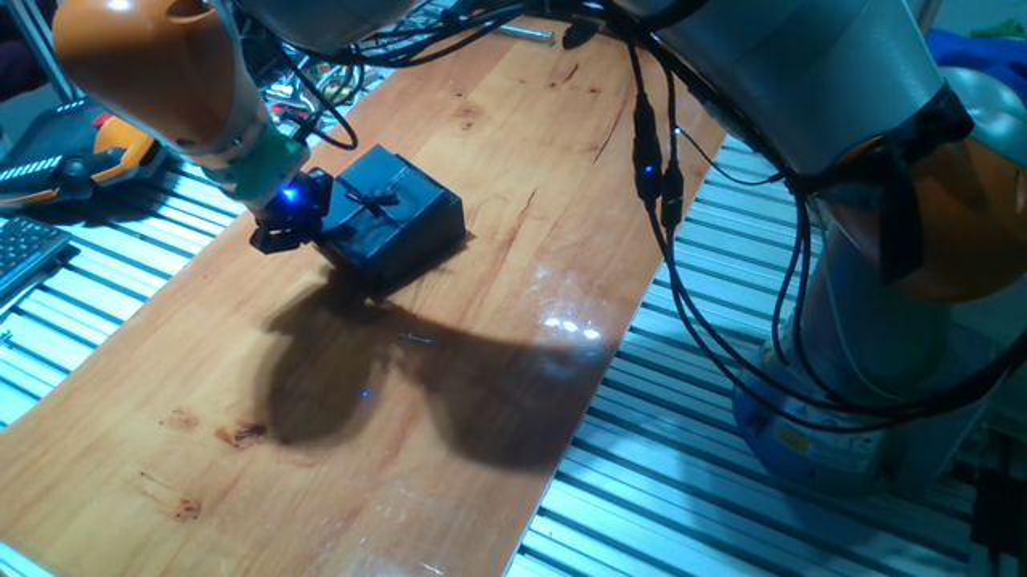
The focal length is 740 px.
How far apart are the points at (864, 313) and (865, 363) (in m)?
0.044
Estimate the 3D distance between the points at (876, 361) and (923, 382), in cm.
4.5
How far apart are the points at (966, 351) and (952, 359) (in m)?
0.024
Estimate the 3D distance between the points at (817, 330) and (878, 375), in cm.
6.4
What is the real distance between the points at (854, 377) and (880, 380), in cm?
2.1
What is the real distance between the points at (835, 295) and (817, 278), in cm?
2.4
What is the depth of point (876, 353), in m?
0.653
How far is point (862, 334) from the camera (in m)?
0.658
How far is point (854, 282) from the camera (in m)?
0.667
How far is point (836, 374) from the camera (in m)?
0.675
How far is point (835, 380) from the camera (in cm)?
68.0
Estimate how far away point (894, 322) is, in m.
0.653
